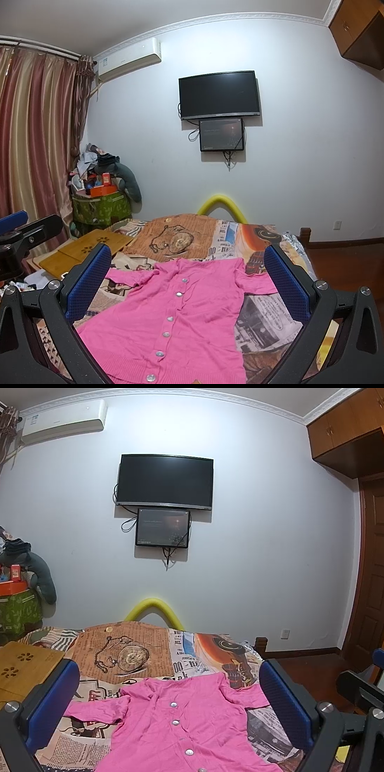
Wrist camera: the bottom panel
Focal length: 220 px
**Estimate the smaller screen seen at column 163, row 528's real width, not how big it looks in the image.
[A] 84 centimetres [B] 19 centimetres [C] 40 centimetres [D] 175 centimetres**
C

